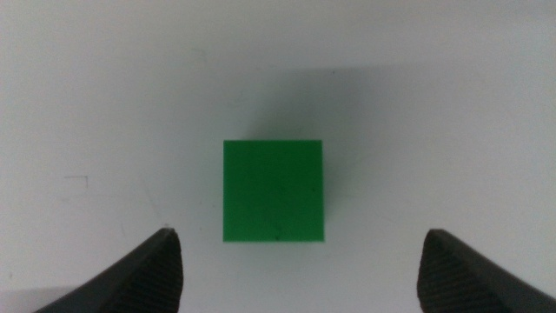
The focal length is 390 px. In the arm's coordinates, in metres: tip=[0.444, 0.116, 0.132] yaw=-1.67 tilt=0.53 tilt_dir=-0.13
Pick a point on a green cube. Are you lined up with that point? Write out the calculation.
Green cube: pixel (273, 168)
Where the gripper would land: (284, 247)
Offset right in the image ≈ -0.007 m
Offset up in the image ≈ 0.040 m
Image right, in the arm's axes = (cos(yaw), sin(yaw)) = (cos(-1.67), sin(-1.67)) = (-0.099, -0.995)
Image up, in the arm's axes = (-sin(yaw), cos(yaw)) = (0.995, -0.099)
Move = offset right × image right + offset up × image up = -0.007 × (-0.099, -0.995) + 0.040 × (0.995, -0.099) = (0.040, 0.003) m
New position = tip + move = (0.444, 0.116) + (0.040, 0.003) = (0.484, 0.119) m
Distance to move = √(0.040² + 0.003²) = 0.040 m
Lined up (within 0.02 m)? 0.040 ≥ 0.02, so no
